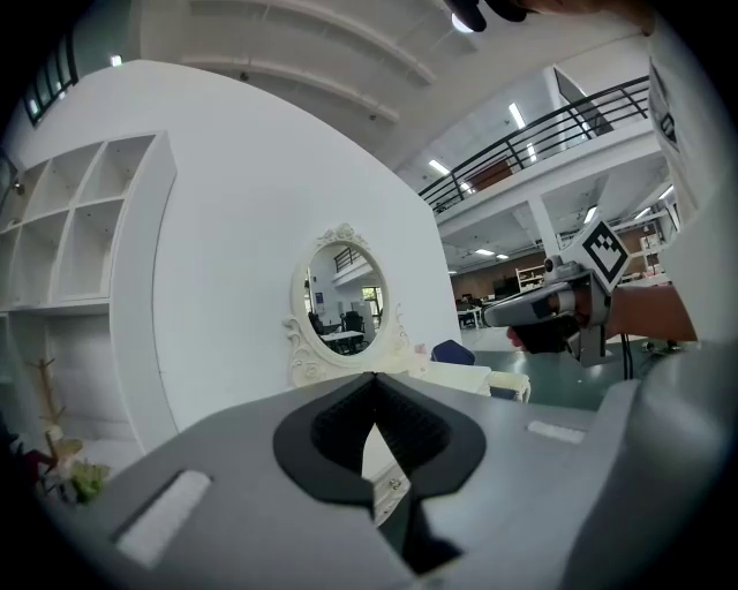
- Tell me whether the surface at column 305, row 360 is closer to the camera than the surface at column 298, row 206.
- yep
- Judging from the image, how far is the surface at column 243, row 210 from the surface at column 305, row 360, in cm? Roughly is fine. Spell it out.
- sixty-nine centimetres
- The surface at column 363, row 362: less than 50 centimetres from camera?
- nope
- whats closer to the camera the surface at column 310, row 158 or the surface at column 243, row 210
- the surface at column 243, row 210
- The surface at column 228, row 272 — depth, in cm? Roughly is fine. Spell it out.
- fifty-six centimetres
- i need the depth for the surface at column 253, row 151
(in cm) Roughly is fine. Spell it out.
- sixty-three centimetres
